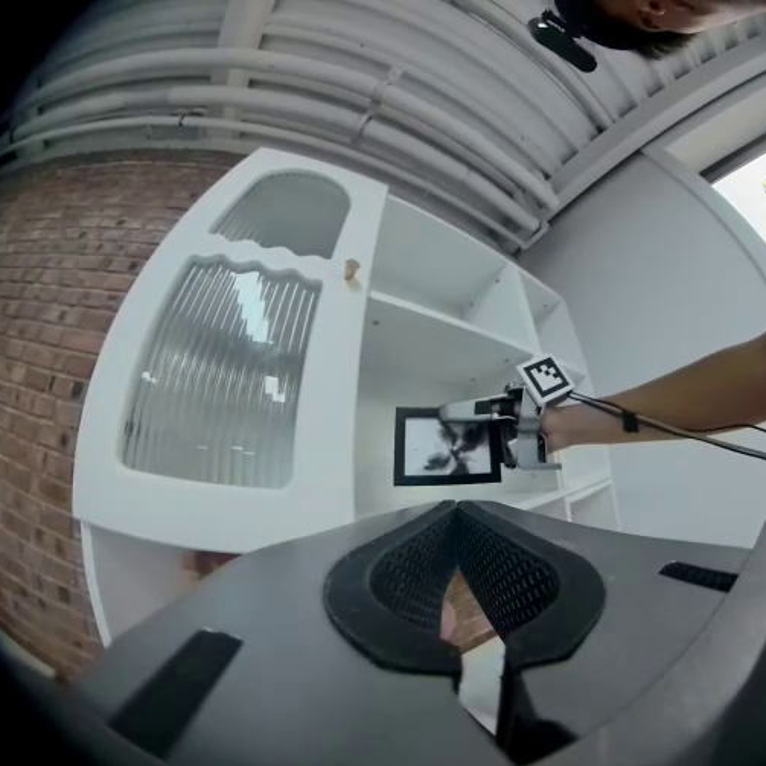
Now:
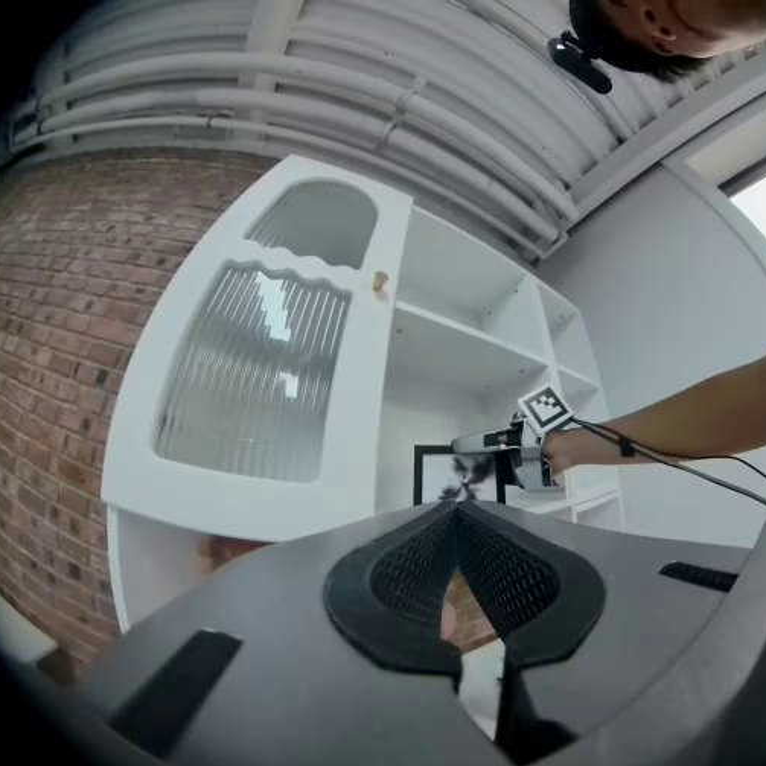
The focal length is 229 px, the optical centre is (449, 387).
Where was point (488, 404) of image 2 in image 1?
[473, 396]
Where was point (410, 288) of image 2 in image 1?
[387, 279]
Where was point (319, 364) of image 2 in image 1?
[287, 361]
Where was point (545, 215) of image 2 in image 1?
[526, 205]
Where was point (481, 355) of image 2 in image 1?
[464, 346]
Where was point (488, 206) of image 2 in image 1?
[467, 197]
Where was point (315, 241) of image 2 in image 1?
[285, 233]
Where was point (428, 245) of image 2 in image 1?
[405, 236]
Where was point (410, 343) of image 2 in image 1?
[387, 335]
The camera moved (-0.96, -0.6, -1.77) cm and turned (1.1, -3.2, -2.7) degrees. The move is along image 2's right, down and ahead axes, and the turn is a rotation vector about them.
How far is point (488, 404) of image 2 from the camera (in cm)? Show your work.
In image 1: (473, 396)
Lens distortion: small
Corrected for the turn = (473, 396) rotated by (-1.1, 3.2, 2.7) degrees = (485, 402)
Shift in x = 485 - 488 = -3 px, too small to triangulate
Depth by eye ≈ 68.8 cm
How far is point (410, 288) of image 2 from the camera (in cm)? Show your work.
In image 1: (387, 279)
Lens distortion: small
Corrected for the turn = (387, 279) rotated by (-1.1, 3.2, 2.7) degrees = (406, 283)
Shift in y = 283 - 288 = -5 px, too small to triangulate
Depth by eye ≈ 68.1 cm
